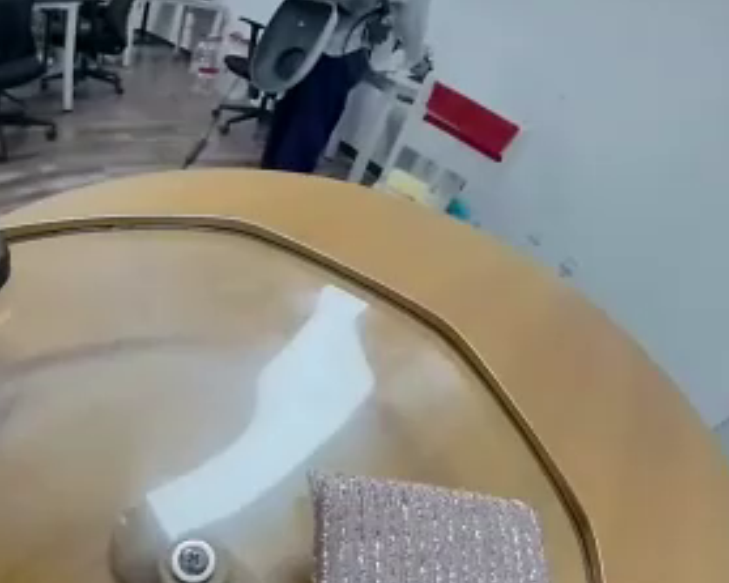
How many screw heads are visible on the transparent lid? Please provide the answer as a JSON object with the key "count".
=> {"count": 1}
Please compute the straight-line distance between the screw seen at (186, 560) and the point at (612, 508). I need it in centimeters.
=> 30.6 centimeters
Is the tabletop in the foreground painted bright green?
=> No, it is not.
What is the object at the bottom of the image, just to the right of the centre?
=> It is a sparkly, greyish-pink scouring pad or sponge with a woven texture.
